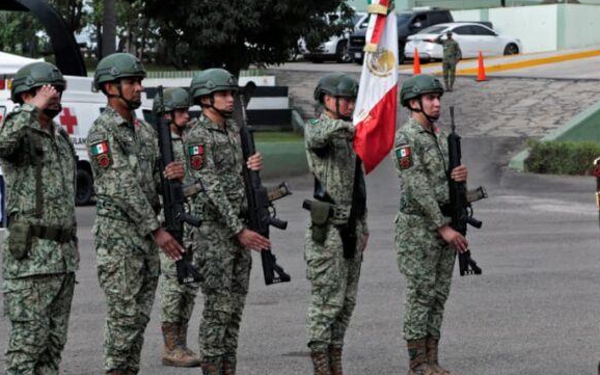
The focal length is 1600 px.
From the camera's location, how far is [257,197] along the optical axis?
9.61m

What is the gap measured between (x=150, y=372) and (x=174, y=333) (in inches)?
19.2

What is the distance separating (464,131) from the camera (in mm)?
38026

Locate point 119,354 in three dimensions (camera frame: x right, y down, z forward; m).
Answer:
(-1.03, 0.95, 9.08)

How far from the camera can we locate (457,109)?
4078cm

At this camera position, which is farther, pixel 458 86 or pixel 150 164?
pixel 458 86

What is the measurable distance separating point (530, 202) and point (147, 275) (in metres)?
19.9

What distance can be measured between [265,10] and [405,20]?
46.7 ft

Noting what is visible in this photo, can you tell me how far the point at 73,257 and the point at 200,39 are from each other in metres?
29.8

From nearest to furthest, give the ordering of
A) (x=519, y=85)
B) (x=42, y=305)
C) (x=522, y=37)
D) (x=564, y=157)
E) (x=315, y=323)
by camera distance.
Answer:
1. (x=42, y=305)
2. (x=315, y=323)
3. (x=564, y=157)
4. (x=519, y=85)
5. (x=522, y=37)

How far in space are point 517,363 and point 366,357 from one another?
109 centimetres

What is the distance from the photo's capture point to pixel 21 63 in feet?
74.2

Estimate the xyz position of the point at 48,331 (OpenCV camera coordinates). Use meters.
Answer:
(-1.34, 0.77, 8.51)

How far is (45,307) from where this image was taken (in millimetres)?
8491

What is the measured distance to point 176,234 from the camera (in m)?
9.09

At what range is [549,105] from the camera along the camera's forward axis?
4001cm

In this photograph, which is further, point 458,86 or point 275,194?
point 458,86

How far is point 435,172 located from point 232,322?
186 centimetres

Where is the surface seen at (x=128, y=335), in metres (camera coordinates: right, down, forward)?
(-0.97, 0.84, 9.05)

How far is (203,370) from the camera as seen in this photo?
951 cm

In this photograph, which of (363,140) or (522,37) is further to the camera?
(522,37)

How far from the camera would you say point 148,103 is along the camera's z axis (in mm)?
28293

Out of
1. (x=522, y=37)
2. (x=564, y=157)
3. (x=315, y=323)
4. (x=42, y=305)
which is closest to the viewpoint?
(x=42, y=305)
